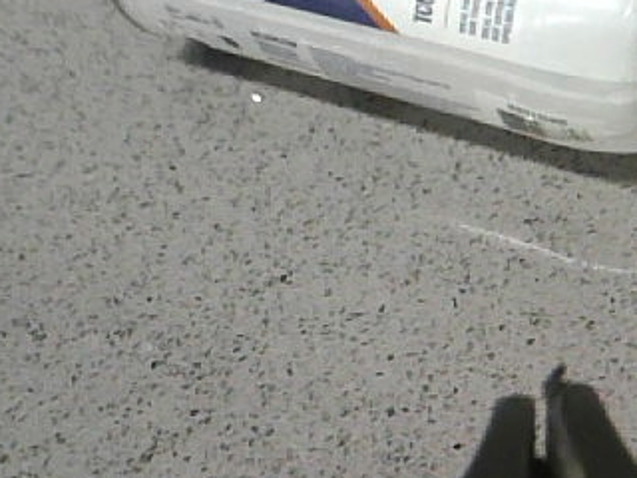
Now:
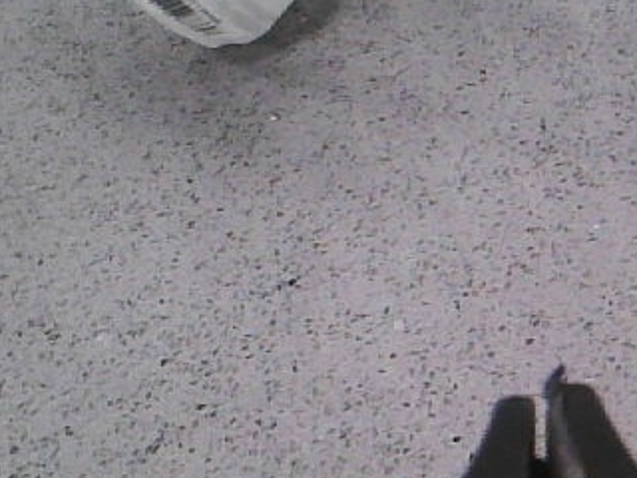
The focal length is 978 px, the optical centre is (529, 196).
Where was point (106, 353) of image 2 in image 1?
[94, 355]
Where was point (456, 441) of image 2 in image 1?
[458, 448]
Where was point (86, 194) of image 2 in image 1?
[65, 182]
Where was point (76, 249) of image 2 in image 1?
[58, 243]
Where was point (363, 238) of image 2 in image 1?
[355, 229]
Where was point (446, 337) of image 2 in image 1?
[445, 337]
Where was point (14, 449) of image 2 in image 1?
[5, 457]
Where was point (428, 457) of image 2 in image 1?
[430, 465]
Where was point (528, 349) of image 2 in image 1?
[529, 350]
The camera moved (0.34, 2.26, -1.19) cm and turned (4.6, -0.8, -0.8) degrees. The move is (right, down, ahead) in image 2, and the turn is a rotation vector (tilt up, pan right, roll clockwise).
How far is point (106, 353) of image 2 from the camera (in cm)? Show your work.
Match in image 1: (94, 355)
Lens distortion: small
Corrected for the turn = (94, 355) rotated by (-4.6, 0.8, 0.8) degrees = (101, 429)
Parallax in y = 429 − 353 = 76 px
Pixels from centre = 429 − 196 = 233 px
Depth = (focal length × move down − pixels from centre × move ahead) / parallax = (978 × 2.26 − 233 × (-1.19)) / 76 = (2210.28 − (-277.27)) / 76 = 2487.55 / 76 = 32.7 cm
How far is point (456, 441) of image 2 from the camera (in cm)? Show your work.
Match in image 1: (458, 448)
Lens distortion: small
Corrected for the turn = (458, 448) rotated by (-4.6, 0.8, 0.8) degrees = (466, 532)
Parallax in y = 532 − 441 = 91 px
Pixels from centre = 532 − 196 = 336 px
Depth = (focal length × move down − pixels from centre × move ahead) / parallax = (978 × 2.26 − 336 × (-1.19)) / 91 = (2210.28 − (-399.84)) / 91 = 2610.12 / 91 = 28.7 cm
